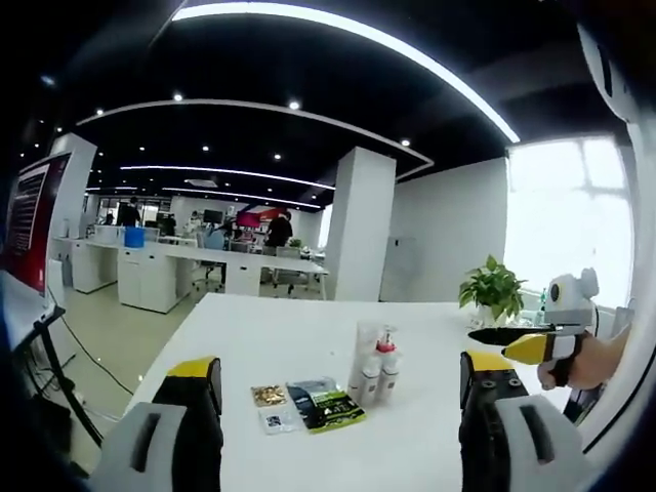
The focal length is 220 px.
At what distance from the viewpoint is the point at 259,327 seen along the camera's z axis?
695 millimetres

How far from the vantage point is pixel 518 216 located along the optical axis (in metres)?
1.82

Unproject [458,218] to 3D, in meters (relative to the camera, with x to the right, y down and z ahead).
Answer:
(1.669, -0.572, 2.626)

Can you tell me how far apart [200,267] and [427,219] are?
4.26 metres

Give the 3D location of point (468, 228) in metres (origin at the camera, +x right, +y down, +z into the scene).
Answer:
(1.729, -0.424, 2.465)

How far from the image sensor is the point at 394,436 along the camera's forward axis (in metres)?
0.28

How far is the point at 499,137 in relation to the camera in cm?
190.0

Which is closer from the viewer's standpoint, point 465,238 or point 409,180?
point 465,238

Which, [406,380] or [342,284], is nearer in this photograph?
[406,380]

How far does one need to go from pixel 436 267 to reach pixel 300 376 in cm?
290.1

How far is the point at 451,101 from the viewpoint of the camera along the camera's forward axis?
5.457ft

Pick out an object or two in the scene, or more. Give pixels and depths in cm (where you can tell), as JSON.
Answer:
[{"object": "white table", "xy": [268, 337], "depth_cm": 63.1}, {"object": "potted plant", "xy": [494, 294], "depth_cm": 84.2}, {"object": "dark green packet", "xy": [323, 404], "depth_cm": 36.3}, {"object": "stand", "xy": [52, 358]}]

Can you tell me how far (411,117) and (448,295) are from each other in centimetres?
237.9

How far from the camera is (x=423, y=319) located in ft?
3.43

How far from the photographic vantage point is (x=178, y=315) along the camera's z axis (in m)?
2.02

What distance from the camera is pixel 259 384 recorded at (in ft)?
1.28

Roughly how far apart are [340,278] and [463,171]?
7.742 ft

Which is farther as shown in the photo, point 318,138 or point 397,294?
point 397,294
